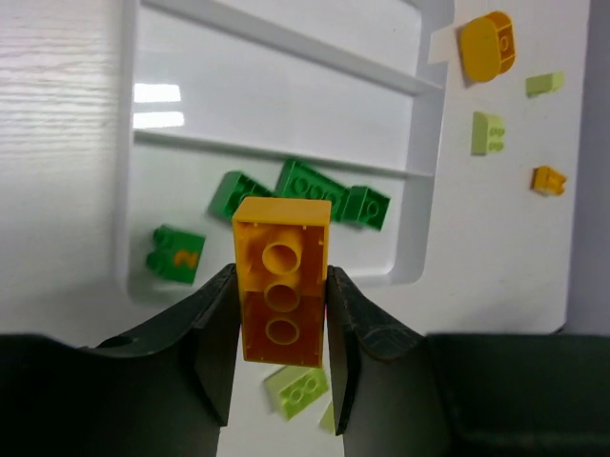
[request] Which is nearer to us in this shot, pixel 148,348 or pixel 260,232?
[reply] pixel 148,348
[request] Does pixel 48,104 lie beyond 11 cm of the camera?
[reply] yes
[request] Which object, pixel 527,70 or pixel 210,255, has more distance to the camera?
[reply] pixel 527,70
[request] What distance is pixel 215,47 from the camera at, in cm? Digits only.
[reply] 24.9
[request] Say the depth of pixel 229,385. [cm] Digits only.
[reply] 11.6
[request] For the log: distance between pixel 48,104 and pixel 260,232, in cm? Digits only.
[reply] 16.3
